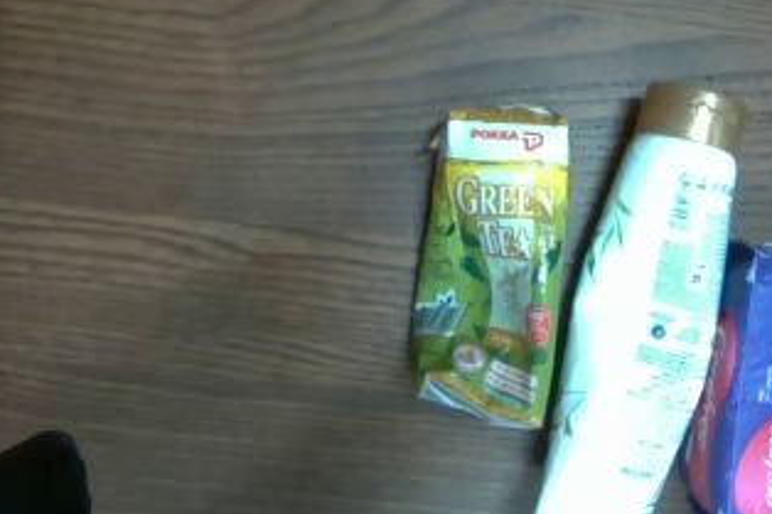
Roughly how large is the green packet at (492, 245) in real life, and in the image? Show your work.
Real size: about 12.8 cm
Edge pixels: (477, 413), (505, 110)
Size in the image = sqrt((505 - 477)^2 + (413 - 110)^2) = 304 px
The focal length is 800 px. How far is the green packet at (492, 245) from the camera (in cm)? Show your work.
Depth = focal length * real size / size in the image = 800 * 12.8 / 304 = 33.7 cm
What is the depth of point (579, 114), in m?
0.40
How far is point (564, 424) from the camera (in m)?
0.35
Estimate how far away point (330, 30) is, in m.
0.39
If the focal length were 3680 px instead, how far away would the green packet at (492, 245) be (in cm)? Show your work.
Depth = focal length * real size / size in the image = 3680 * 12.8 / 304 = 154.9 cm
